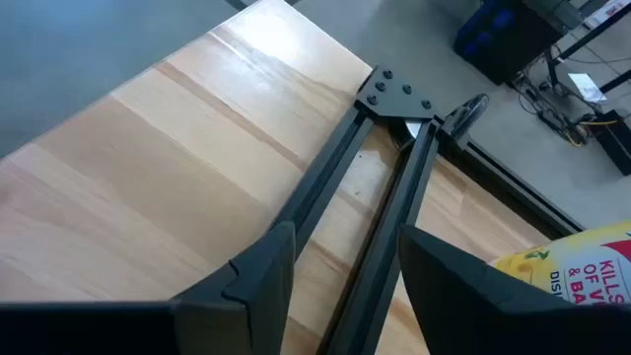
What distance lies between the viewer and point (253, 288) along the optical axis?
6.3cm

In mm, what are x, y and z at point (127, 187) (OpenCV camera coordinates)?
(-109, 4, 181)

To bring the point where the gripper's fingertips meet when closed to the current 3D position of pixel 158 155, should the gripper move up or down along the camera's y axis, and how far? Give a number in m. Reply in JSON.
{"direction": "up", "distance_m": 0.035}

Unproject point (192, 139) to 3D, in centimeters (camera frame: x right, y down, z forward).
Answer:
(-8.3, -2.7, 21.0)

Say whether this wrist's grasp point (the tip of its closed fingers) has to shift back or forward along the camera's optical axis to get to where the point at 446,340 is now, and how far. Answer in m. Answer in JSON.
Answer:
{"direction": "back", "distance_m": 0.035}

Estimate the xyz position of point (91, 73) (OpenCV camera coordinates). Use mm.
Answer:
(-693, -327, 964)

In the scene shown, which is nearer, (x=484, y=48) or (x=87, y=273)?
(x=87, y=273)

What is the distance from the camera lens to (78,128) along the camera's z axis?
184 mm

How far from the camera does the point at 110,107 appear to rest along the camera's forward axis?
0.649 feet

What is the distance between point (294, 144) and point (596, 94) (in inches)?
115.42

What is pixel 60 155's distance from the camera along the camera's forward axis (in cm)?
17.6

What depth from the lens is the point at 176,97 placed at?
0.219 meters

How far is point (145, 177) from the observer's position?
0.188 metres

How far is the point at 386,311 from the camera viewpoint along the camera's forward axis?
0.197 metres

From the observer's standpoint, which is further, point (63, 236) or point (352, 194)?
point (352, 194)

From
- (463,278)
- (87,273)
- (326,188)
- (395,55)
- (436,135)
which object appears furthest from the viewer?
(395,55)

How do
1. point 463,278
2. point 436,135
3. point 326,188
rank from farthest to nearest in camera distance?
point 436,135
point 326,188
point 463,278

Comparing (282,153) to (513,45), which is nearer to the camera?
(282,153)

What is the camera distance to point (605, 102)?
2254mm

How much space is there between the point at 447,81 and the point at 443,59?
173 mm

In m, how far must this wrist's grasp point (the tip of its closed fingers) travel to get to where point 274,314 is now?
0.041

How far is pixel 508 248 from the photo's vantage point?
0.996 feet

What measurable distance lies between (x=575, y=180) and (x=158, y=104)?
7.255ft

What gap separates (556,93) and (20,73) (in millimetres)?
2798

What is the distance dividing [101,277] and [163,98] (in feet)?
0.389

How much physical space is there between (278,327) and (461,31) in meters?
2.380

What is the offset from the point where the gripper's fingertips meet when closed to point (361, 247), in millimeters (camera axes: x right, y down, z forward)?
(21, 28, 119)
